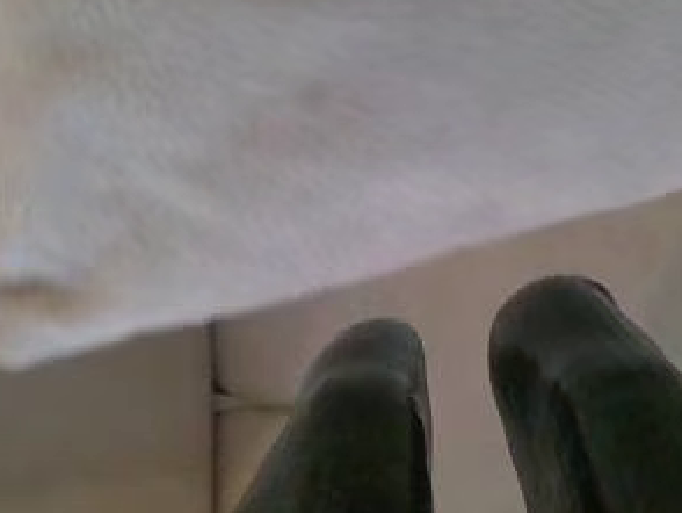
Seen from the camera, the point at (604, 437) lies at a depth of 7.0 centimetres.
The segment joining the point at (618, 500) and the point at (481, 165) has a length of 10.8 centimetres.
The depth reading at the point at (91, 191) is 16.3 centimetres.
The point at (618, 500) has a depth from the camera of 6.6 centimetres.
